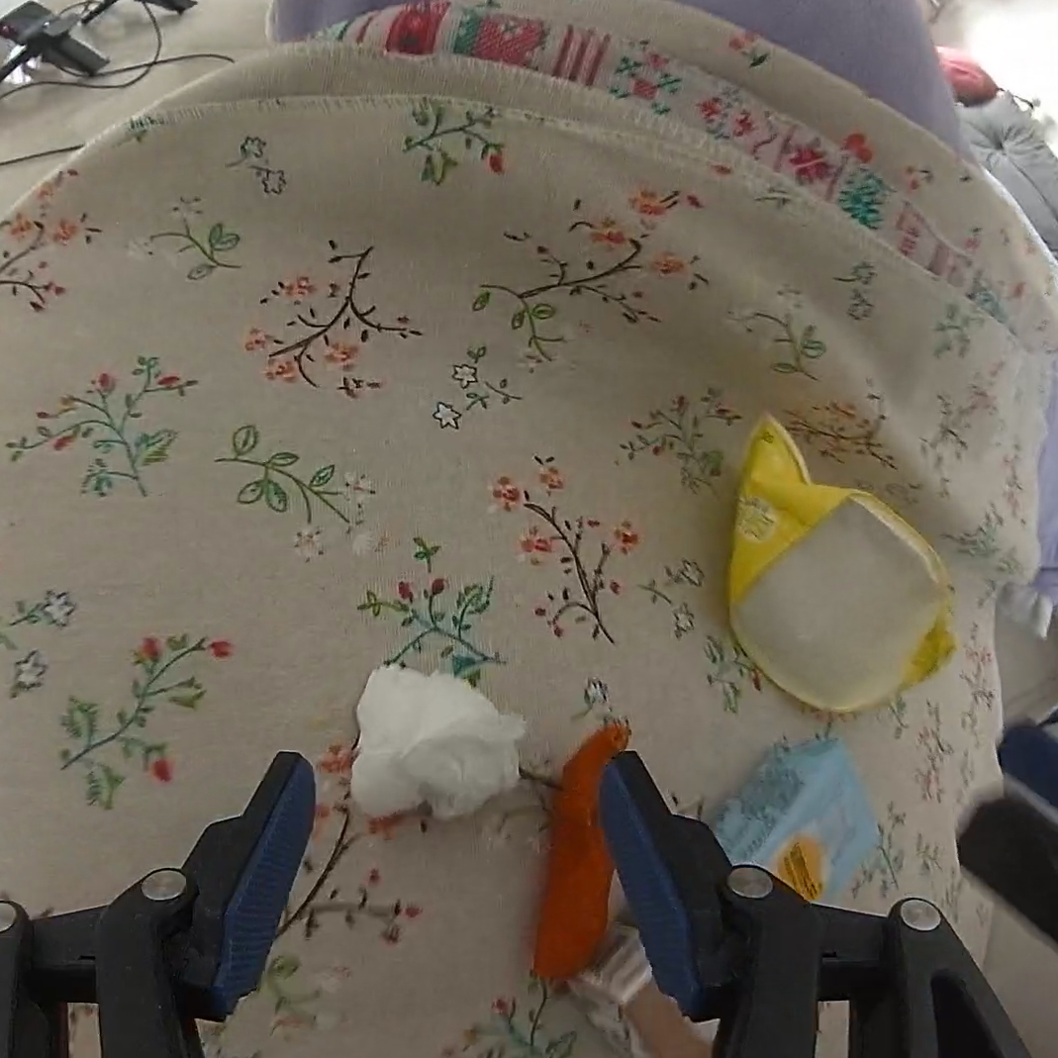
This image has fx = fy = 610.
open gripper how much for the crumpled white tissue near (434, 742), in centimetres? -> 4.2
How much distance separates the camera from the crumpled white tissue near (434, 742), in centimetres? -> 14.8
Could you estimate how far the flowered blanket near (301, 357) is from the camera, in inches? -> 7.0
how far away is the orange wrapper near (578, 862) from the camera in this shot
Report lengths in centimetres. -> 16.0
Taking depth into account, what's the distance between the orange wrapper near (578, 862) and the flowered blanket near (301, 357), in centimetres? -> 17.4
